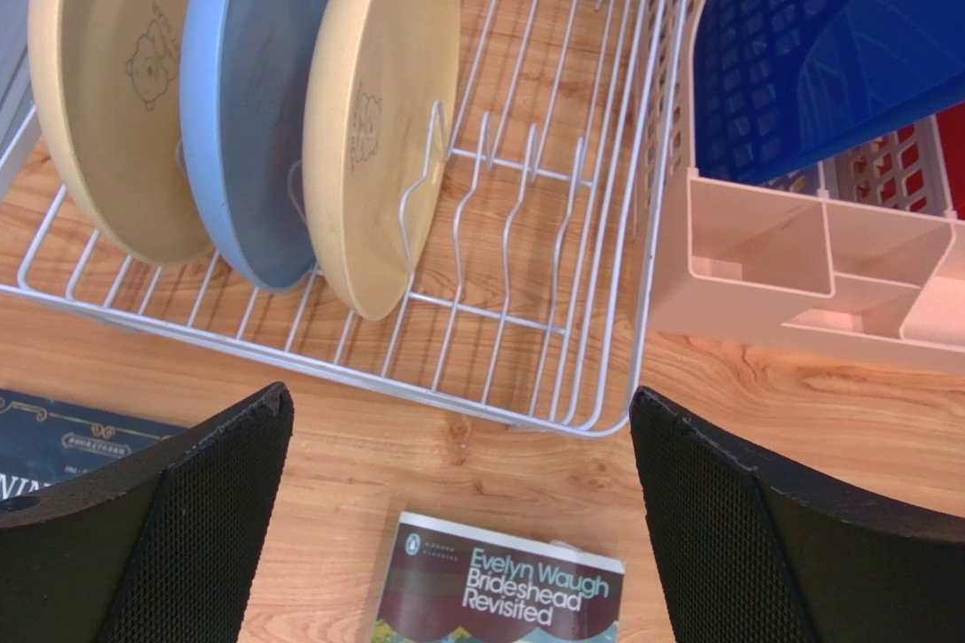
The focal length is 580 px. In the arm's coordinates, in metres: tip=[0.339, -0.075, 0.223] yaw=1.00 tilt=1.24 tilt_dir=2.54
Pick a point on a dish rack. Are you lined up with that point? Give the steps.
Dish rack: pixel (508, 345)
Spot straight below the gripper: (429, 485)
Gap right in the image: about 0.049 m
Gap up in the image: about 0.090 m
Image right, in the arm's axes = (cos(yaw), sin(yaw)) = (cos(1.00), sin(1.00)) = (0.540, 0.841)
Image up, in the arm's axes = (-sin(yaw), cos(yaw)) = (-0.841, 0.540)
Move = gap right * image right + gap up * image up = 0.049 * (0.540, 0.841) + 0.090 * (-0.841, 0.540) = (-0.049, 0.090) m
Goal = tip + move = (0.339, -0.075) + (-0.049, 0.090) = (0.290, 0.015) m
Distance to move = sqrt((-0.049)^2 + 0.090^2) = 0.102 m
Lined up (within 0.02 m)? 0.102 >= 0.02, so no
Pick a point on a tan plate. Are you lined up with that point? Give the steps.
Tan plate: pixel (103, 41)
Spot straight below the gripper: (429, 485)
Gap right in the image: about -0.142 m
Gap up in the image: about 0.153 m
Image right, in the arm's axes = (cos(yaw), sin(yaw)) = (cos(1.00), sin(1.00)) = (0.540, 0.841)
Image up, in the arm's axes = (-sin(yaw), cos(yaw)) = (-0.841, 0.540)
Move = gap right * image right + gap up * image up = -0.142 * (0.540, 0.841) + 0.153 * (-0.841, 0.540) = (-0.205, -0.037) m
Goal = tip + move = (0.339, -0.075) + (-0.205, -0.037) = (0.134, -0.112) m
Distance to move = sqrt((-0.205)^2 + (-0.037)^2) = 0.208 m
Lined up (within 0.02 m)? 0.208 >= 0.02, so no
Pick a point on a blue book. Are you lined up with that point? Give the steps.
Blue book: pixel (36, 440)
Spot straight below the gripper: (429, 485)
Gap right in the image: about -0.218 m
Gap up in the image: about 0.017 m
Image right, in the arm's axes = (cos(yaw), sin(yaw)) = (cos(1.00), sin(1.00)) = (0.540, 0.841)
Image up, in the arm's axes = (-sin(yaw), cos(yaw)) = (-0.841, 0.540)
Move = gap right * image right + gap up * image up = -0.218 * (0.540, 0.841) + 0.017 * (-0.841, 0.540) = (-0.132, -0.174) m
Goal = tip + move = (0.339, -0.075) + (-0.132, -0.174) = (0.207, -0.249) m
Distance to move = sqrt((-0.132)^2 + (-0.174)^2) = 0.218 m
Lined up (within 0.02 m)? 0.218 >= 0.02, so no
